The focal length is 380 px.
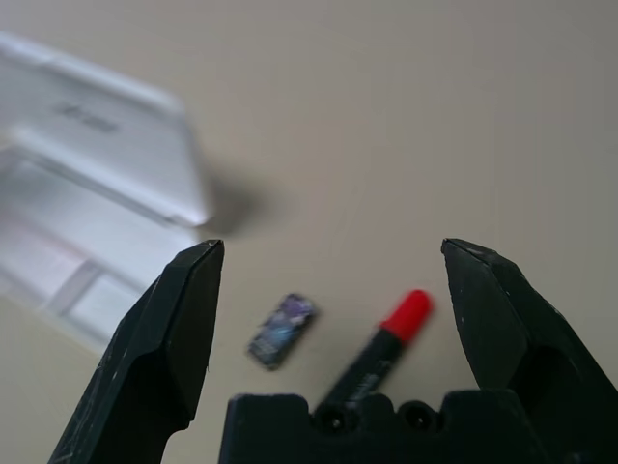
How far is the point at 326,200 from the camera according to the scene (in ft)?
0.86

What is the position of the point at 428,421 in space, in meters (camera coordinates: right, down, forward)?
(0.020, 0.030, 0.060)

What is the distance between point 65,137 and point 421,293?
25.7 cm

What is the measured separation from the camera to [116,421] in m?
0.07

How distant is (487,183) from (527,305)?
0.634ft

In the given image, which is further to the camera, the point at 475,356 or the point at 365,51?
the point at 365,51

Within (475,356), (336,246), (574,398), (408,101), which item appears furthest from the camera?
(408,101)

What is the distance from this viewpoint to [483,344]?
0.09 metres

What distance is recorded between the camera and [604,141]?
263mm

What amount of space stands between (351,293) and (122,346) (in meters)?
0.17

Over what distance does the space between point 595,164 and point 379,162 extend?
144 millimetres

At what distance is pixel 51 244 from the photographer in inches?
10.18

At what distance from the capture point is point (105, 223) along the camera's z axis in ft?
0.86

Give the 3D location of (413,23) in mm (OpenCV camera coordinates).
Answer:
(102, -193, 350)

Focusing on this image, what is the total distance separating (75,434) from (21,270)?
242 mm

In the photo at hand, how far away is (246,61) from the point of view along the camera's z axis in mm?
344

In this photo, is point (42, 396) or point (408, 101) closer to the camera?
point (42, 396)

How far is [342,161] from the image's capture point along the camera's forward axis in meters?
0.28

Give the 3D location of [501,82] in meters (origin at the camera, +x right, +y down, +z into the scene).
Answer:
(0.158, -0.119, 0.301)

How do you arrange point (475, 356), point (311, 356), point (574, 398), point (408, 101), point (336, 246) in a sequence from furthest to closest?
1. point (408, 101)
2. point (336, 246)
3. point (311, 356)
4. point (475, 356)
5. point (574, 398)

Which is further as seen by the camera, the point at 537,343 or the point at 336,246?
the point at 336,246

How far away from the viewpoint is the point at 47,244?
25.9 cm

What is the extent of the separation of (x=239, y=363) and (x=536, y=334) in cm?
16.8
